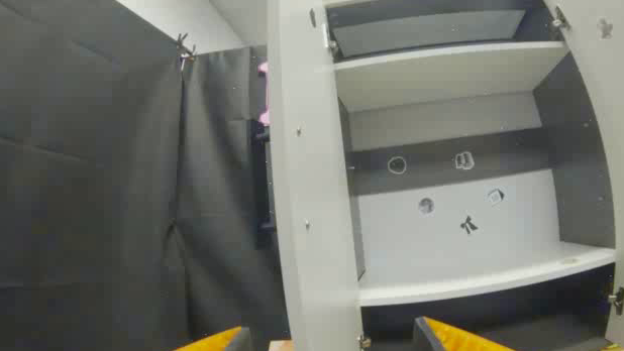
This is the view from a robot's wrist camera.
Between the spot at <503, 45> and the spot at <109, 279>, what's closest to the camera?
The spot at <503, 45>, by the look of it.
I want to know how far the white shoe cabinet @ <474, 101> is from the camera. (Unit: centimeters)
I'd estimate 74.4 cm.
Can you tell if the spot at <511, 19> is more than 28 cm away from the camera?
Yes
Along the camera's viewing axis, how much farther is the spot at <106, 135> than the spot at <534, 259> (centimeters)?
Something like 28.6 cm.
